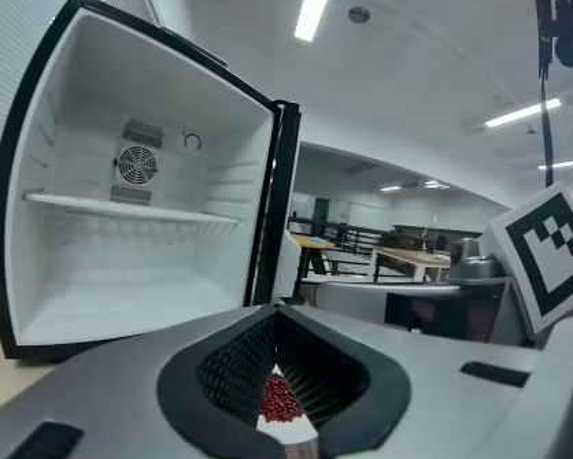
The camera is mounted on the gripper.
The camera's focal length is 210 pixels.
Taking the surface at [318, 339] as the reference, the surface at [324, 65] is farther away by 97.8 inches.
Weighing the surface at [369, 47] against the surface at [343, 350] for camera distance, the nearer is the surface at [343, 350].
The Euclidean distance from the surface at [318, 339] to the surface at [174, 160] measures 20.0 inches.
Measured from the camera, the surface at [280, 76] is 102.1 inches away.
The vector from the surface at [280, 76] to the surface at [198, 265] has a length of 124.3 inches.
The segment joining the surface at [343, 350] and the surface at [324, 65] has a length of 141.4 inches.
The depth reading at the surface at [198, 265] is 19.9 inches.
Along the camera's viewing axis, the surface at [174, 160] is 17.5 inches out.
